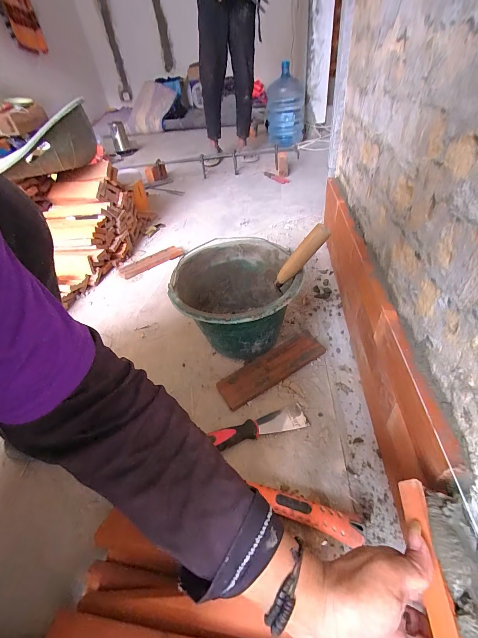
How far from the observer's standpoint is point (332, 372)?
58.3cm

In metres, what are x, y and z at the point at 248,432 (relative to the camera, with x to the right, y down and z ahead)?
(0.016, 0.194, 0.486)

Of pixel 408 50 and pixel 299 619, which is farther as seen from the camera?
pixel 408 50

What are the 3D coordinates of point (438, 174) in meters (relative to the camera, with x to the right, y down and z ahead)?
(0.229, -0.166, 0.328)

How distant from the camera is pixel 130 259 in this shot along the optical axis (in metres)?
1.060

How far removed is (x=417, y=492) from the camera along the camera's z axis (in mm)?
263

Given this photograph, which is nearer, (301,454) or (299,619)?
(299,619)

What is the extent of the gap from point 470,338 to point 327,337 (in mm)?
386

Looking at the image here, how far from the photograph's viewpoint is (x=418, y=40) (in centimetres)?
39.4

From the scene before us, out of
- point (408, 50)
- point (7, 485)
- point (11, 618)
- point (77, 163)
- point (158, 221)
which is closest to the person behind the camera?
point (11, 618)

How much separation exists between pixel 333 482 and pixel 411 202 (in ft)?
1.366

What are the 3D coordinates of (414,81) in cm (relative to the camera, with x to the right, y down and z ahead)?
(24.0, -32.5, 39.1)

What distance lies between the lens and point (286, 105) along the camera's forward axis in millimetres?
1868

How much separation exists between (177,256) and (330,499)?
0.827 metres

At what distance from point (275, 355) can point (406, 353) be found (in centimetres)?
26.4

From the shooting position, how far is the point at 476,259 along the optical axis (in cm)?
26.5

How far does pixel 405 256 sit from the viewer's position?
0.408 m

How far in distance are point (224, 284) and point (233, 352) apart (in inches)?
7.89

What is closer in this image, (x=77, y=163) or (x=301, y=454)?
(x=301, y=454)

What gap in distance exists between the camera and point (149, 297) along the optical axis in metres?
0.849

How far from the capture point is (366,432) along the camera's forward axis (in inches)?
19.27

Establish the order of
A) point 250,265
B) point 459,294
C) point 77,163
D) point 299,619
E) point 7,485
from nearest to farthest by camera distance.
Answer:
point 299,619 < point 459,294 < point 7,485 < point 250,265 < point 77,163
